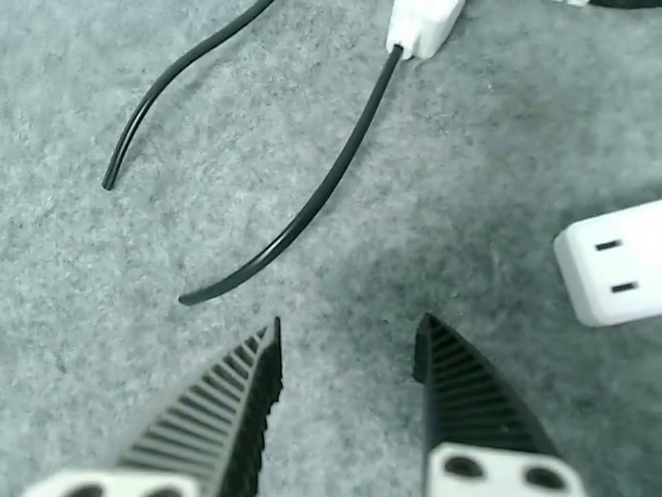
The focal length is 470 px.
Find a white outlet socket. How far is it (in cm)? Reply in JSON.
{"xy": [618, 273], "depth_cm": 12.7}
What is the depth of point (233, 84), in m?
0.19
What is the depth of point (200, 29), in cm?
19.8
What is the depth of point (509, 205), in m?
0.15
